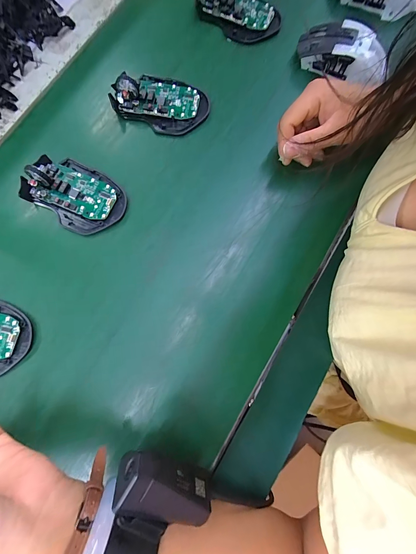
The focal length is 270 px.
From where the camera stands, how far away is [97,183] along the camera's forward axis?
302 mm

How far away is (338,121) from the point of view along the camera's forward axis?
0.26 m

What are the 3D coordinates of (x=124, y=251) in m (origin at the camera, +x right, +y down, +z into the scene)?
(-0.092, -0.028, 0.295)

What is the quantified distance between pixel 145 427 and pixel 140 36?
0.50m

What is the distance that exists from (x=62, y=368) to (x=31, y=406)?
0.04m

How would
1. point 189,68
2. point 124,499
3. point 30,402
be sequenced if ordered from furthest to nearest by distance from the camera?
point 189,68 → point 30,402 → point 124,499

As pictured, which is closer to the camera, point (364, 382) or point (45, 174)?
point (364, 382)

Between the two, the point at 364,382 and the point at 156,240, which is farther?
the point at 156,240

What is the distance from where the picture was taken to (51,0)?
371mm

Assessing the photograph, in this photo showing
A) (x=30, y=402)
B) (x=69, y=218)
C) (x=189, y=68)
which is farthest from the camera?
(x=189, y=68)

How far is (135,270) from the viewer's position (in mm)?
303

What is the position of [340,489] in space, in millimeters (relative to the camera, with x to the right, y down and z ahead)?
(79, 126, 159)

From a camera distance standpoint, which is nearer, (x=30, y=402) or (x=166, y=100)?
(x=30, y=402)

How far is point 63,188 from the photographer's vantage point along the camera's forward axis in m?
0.30

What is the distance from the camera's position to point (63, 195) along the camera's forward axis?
29.5cm

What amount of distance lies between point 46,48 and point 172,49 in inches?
6.48

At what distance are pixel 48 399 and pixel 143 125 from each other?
1.064 feet

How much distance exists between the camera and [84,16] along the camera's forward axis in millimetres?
366

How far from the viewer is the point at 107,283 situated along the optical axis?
29.6 cm

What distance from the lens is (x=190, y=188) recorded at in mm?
317

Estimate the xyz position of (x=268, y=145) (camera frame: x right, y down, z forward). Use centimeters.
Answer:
(7.3, -15.9, 32.3)

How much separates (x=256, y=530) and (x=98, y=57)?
1.789 ft

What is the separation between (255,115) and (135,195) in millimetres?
182
